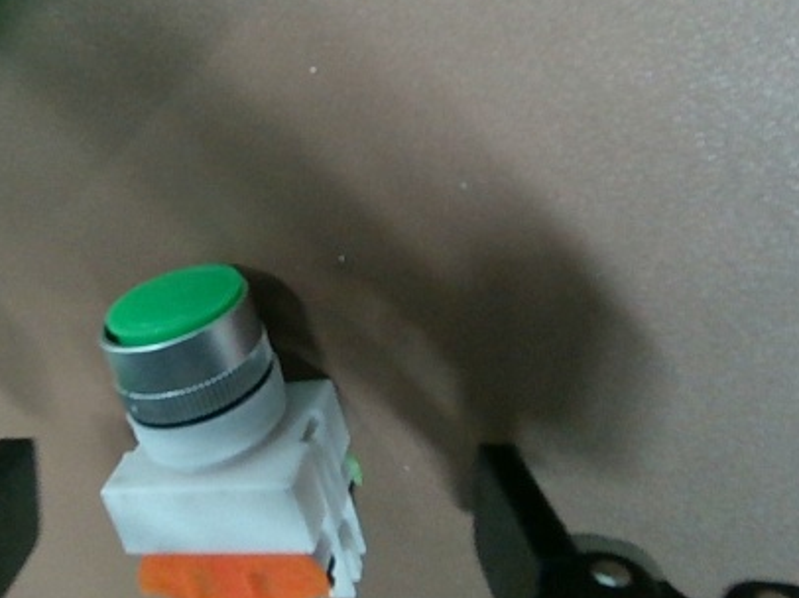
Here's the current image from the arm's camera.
| the orange block at (243, 593) separation from fingertips | 3.3 cm |
